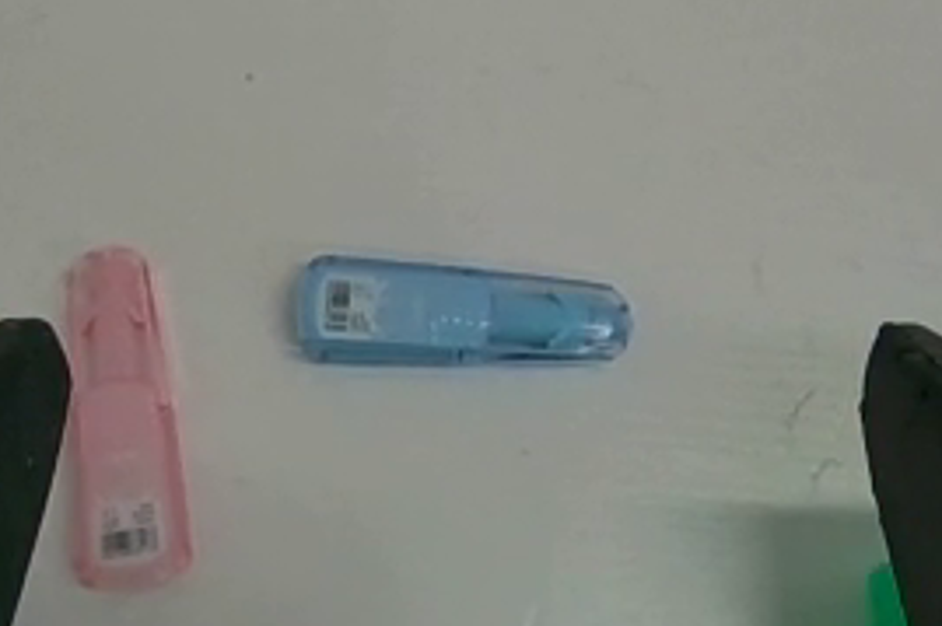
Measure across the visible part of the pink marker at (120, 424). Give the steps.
Physical span ≈ 8.4 cm
Edge pixels: (105, 249), (136, 590)
Span in pixels = √((136 - 105)² + (590 - 249)²) = 342 px
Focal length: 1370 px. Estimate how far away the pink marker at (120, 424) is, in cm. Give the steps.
Distance = focal length · physical span / span in pixels = 1370 · 8.4 / 342 = 33.6 cm
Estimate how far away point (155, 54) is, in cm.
37.6
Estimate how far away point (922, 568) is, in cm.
12.9
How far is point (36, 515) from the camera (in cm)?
14.4
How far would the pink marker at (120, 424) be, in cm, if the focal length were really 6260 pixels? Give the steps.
Distance = focal length · physical span / span in pixels = 6260 · 8.4 / 342 = 153.8 cm
